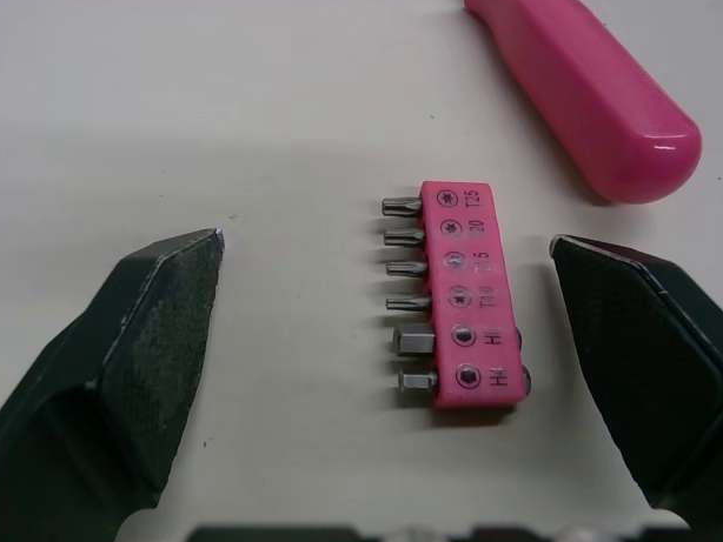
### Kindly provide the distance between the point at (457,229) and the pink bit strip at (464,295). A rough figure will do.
15 mm

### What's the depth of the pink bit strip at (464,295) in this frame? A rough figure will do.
90 mm

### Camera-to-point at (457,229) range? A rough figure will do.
97 mm

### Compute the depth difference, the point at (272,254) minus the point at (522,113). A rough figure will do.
-21 mm

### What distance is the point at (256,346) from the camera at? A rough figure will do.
98 mm

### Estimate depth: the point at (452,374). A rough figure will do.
82 mm

